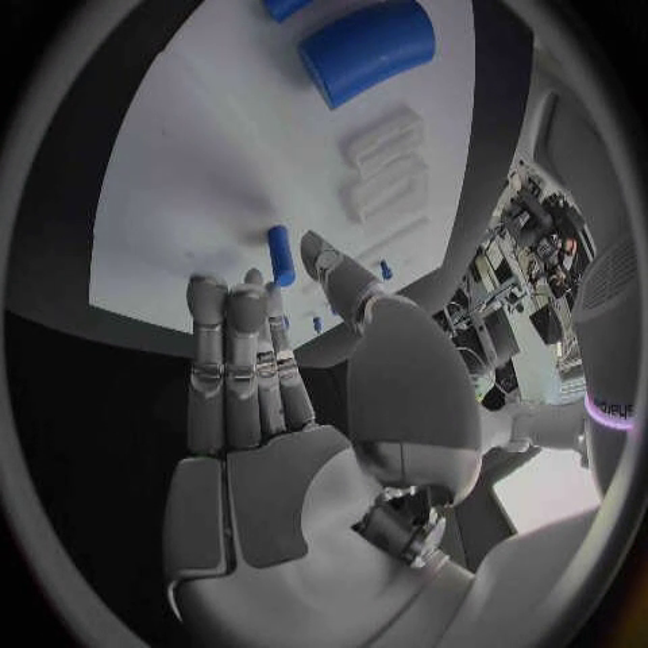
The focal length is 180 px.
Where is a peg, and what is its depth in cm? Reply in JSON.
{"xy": [281, 251], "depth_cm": 13.1}
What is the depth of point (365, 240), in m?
0.20
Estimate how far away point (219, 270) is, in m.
0.16
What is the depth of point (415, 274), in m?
0.30
